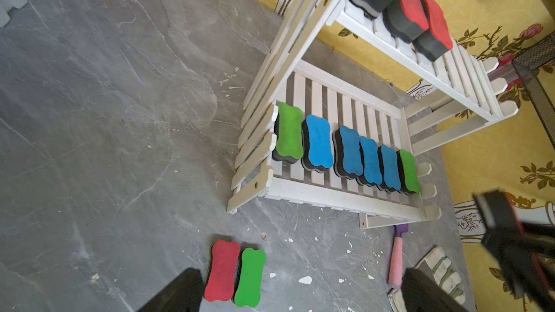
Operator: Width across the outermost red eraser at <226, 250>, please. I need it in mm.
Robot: ~35 mm
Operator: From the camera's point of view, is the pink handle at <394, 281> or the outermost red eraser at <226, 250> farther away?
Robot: the pink handle
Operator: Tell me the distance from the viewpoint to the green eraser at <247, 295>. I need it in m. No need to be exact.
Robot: ~0.30 m
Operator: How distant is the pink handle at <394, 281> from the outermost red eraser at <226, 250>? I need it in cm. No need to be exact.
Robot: ~35 cm
